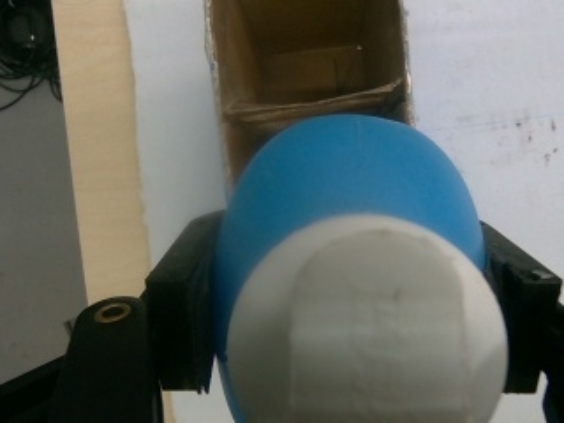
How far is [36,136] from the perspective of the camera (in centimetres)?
112.2

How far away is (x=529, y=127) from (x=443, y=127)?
80 millimetres

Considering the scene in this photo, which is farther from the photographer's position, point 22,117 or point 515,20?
point 22,117

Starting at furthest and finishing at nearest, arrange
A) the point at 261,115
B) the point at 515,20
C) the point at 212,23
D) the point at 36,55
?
the point at 36,55
the point at 515,20
the point at 261,115
the point at 212,23

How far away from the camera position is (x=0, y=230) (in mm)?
1141

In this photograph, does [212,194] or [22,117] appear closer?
[212,194]

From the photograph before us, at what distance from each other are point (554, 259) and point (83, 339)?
16.08 inches

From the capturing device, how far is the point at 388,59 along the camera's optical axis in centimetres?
24.2

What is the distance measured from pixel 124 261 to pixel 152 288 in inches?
14.53

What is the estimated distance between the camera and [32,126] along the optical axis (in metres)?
1.122

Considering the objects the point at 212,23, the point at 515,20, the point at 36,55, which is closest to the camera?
the point at 212,23

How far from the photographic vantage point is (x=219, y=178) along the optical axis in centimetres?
38.7

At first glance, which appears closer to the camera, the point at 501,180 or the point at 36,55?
the point at 501,180

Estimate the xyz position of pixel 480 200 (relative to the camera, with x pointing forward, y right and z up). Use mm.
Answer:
(356, 189, 11)

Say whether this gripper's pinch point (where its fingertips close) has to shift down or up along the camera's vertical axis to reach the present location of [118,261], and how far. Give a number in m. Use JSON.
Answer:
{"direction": "down", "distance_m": 0.046}

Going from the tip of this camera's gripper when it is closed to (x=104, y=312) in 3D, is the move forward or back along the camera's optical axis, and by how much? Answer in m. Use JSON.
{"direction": "back", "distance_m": 0.039}

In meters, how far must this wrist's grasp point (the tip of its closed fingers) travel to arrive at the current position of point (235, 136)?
0.136

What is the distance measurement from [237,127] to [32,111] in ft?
3.762

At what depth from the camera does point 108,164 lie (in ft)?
1.357

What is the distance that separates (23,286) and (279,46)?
1.147 metres

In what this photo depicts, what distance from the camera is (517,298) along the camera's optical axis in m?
0.076

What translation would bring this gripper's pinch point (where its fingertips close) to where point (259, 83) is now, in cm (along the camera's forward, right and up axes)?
(24.0, -3.4, 12.5)

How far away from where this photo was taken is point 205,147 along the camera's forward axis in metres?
0.389

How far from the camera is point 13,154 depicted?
1132mm

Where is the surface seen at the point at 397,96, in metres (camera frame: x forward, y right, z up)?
(0.208, 0.064, 0.064)

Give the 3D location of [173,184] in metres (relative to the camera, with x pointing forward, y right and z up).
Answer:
(0.394, -0.110, 0.028)

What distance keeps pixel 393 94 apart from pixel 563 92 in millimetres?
250
